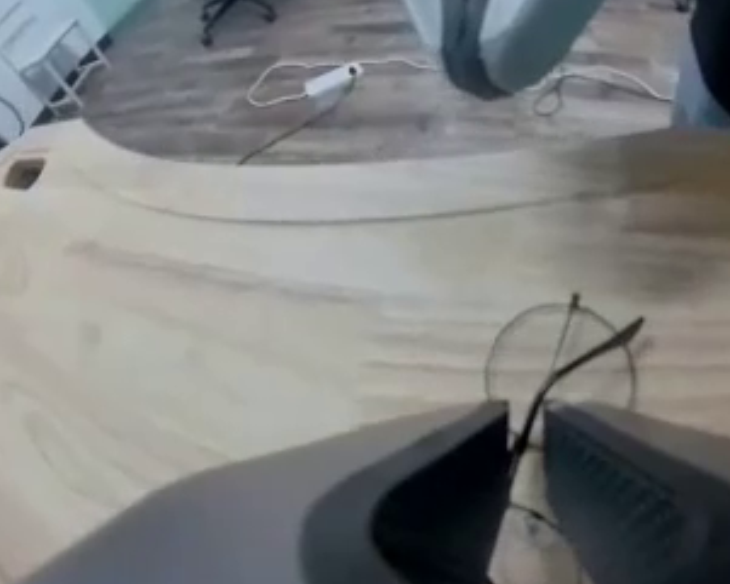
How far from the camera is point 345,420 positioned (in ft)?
0.44

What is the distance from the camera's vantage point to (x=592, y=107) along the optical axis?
0.98 metres

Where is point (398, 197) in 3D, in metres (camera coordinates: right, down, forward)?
(0.013, -0.040, 0.155)

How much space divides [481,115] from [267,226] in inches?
47.49

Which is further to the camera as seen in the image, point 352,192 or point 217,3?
point 217,3

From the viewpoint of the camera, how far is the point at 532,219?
0.425 feet

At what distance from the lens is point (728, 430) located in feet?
0.27

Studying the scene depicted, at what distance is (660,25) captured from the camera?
0.98 m

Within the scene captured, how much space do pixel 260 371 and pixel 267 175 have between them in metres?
0.09

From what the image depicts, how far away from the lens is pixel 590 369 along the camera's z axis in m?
0.11

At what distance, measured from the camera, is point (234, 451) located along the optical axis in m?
0.14

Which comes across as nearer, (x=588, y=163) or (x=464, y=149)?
(x=588, y=163)

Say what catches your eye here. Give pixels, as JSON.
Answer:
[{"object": "glasses", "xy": [561, 362]}, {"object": "pale wooden table", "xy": [178, 323]}]

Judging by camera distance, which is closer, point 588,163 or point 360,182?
point 588,163

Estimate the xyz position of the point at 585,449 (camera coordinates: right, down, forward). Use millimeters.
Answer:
(52, 43, 80)

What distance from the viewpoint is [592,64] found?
3.402 feet

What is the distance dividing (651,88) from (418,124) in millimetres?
904
